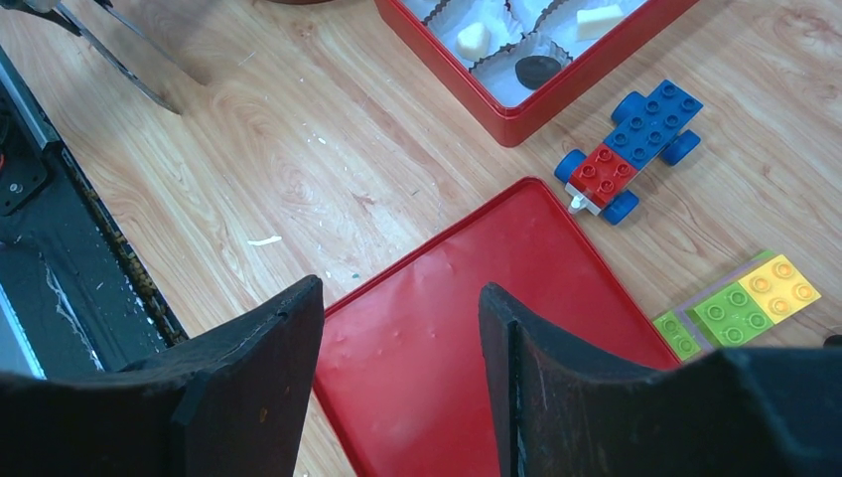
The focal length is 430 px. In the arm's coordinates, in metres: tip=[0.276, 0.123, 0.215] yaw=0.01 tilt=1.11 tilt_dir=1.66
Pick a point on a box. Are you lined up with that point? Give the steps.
Box: pixel (497, 116)
Where the gripper would land if it went straight down: (452, 313)
Gap right in the picture ≈ 0.041 m
Gap up in the picture ≈ 0.140 m
Picture right, in the arm's axes = (cos(yaw), sin(yaw)) = (cos(0.01), sin(0.01)) = (1.000, 0.010)
Picture up, in the arm's axes = (-sin(yaw), cos(yaw)) = (-0.010, 1.000)
Move = gap right · picture right + gap up · picture up = 0.041 · (1.000, 0.010) + 0.140 · (-0.010, 1.000) = (0.040, 0.140) m
Goal = tip + move = (0.276, 0.123) + (0.040, 0.140) = (0.316, 0.263) m
Distance to move = √(0.040² + 0.140²) = 0.146 m
Lined up (within 0.02 m)? 0.146 ≥ 0.02, so no
